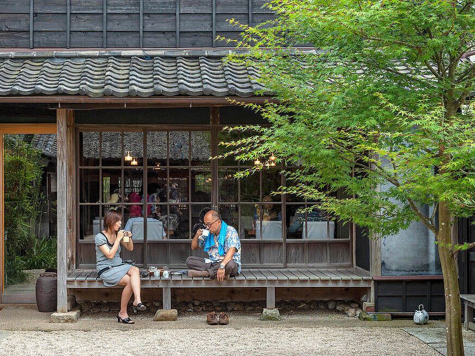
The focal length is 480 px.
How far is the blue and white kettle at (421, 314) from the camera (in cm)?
602.7
